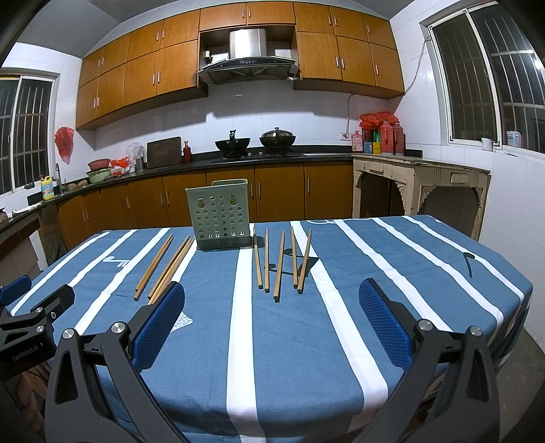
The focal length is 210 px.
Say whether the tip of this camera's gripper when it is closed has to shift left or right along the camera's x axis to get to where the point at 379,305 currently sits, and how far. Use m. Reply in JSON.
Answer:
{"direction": "right", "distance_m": 0.050}

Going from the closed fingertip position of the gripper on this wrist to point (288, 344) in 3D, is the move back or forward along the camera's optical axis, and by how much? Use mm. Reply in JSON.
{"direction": "forward", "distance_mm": 90}

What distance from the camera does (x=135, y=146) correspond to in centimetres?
188.1

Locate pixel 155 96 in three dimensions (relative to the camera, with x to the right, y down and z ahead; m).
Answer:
(-1.092, -1.161, 1.490)

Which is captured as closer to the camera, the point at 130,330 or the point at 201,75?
the point at 130,330

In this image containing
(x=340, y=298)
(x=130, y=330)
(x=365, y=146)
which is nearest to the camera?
(x=130, y=330)

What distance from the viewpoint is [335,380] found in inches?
6.48

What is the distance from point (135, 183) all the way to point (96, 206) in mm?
521

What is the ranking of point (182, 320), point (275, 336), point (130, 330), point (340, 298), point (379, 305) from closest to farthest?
point (130, 330) < point (379, 305) < point (275, 336) < point (182, 320) < point (340, 298)

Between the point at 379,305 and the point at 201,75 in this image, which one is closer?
the point at 379,305

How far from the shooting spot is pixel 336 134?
6.662 ft

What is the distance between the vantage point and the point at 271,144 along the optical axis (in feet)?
5.70

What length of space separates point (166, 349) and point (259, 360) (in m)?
0.12

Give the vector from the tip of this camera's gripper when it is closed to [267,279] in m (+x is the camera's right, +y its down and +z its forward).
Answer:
(-0.010, 0.060, 0.211)

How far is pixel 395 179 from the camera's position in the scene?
3.170 feet

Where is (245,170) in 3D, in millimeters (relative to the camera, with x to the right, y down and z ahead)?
(-202, -386, 1565)

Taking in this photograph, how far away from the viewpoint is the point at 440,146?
1.28 m

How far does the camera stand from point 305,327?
24.2 cm

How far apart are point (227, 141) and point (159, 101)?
93.9 centimetres

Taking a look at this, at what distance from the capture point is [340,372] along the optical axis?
6.80 inches

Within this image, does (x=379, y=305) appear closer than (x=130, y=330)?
No

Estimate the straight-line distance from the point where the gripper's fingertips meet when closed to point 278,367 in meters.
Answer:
0.14

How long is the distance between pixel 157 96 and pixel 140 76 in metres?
0.34

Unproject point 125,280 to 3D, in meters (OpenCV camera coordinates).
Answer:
(-0.292, 0.118, 0.331)

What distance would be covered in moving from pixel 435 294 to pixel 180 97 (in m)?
2.29

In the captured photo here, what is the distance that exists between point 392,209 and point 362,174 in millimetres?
549

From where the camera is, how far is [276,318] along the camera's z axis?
0.26 m
